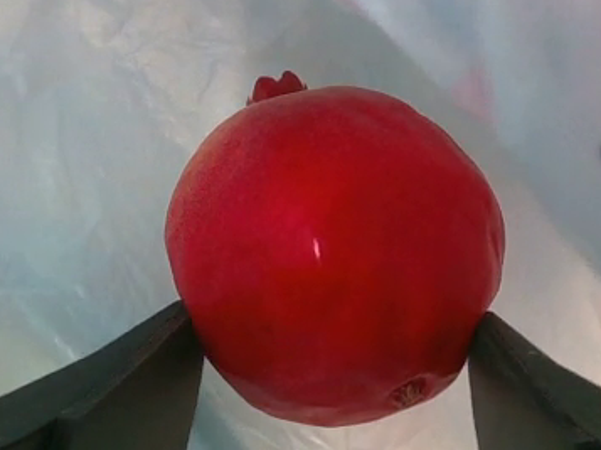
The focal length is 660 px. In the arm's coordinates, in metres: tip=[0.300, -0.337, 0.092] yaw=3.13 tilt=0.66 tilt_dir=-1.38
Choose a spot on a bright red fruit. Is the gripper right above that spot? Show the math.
Bright red fruit: pixel (337, 228)
Spot straight below the gripper: (330, 328)
Offset right in the picture ≈ 0.008 m
Offset up in the picture ≈ 0.029 m
Picture right, in the arm's axes = (cos(yaw), sin(yaw)) = (cos(3.13), sin(3.13)) = (-1.000, 0.012)
Picture up, in the arm's axes = (-sin(yaw), cos(yaw)) = (-0.012, -1.000)
Move = offset right × picture right + offset up × picture up = 0.008 × (-1.000, 0.012) + 0.029 × (-0.012, -1.000) = (-0.008, -0.029) m
New position = tip + move = (0.300, -0.337) + (-0.008, -0.029) = (0.292, -0.366) m
Distance to move = √((-0.008)² + (-0.029)²) = 0.030 m
Lined up (within 0.02 m)? 0.030 ≥ 0.02, so no
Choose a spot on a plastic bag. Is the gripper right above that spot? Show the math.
Plastic bag: pixel (29, 53)
Spot straight below the gripper: (330, 328)
Offset right in the picture ≈ -0.114 m
Offset up in the picture ≈ 0.067 m
Picture right, in the arm's axes = (cos(yaw), sin(yaw)) = (cos(3.13), sin(3.13)) = (-1.000, 0.012)
Picture up, in the arm's axes = (-sin(yaw), cos(yaw)) = (-0.012, -1.000)
Move = offset right × picture right + offset up × picture up = -0.114 × (-1.000, 0.012) + 0.067 × (-0.012, -1.000) = (0.113, -0.068) m
New position = tip + move = (0.300, -0.337) + (0.113, -0.068) = (0.413, -0.405) m
Distance to move = √(0.113² + (-0.068)²) = 0.132 m
Lined up (within 0.02 m)? 0.132 ≥ 0.02, so no
